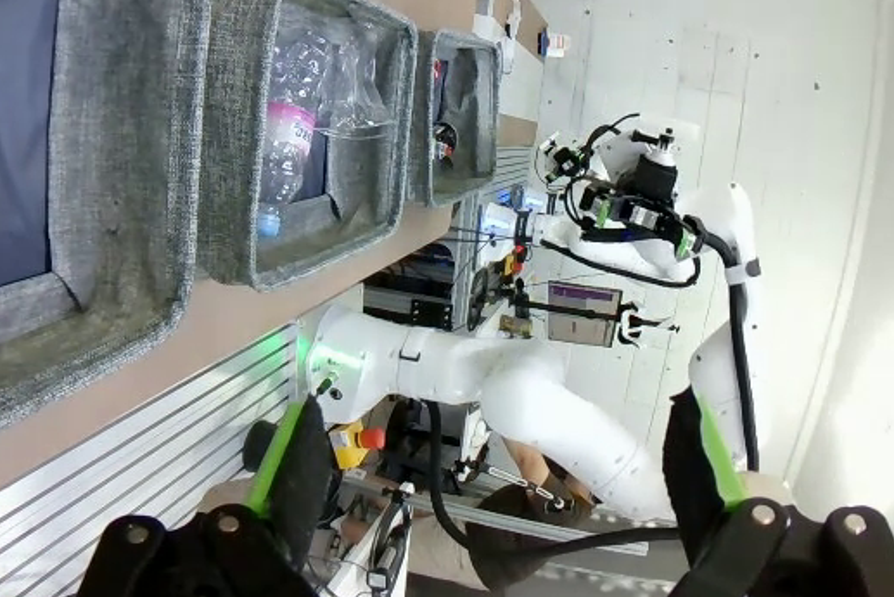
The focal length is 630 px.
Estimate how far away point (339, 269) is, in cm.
71.8
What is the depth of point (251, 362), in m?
0.82
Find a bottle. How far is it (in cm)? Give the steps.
Position in the image: (300, 66)
Opposite edges: (275, 235), (304, 33)
Span in the image = √((304 − 275)² + (235 − 33)²) = 204 px
Physical span ≈ 16.7 cm
Depth = focal length × physical span / span in the image = 630 × 16.7 / 204 = 51.6 cm
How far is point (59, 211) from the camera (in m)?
0.31
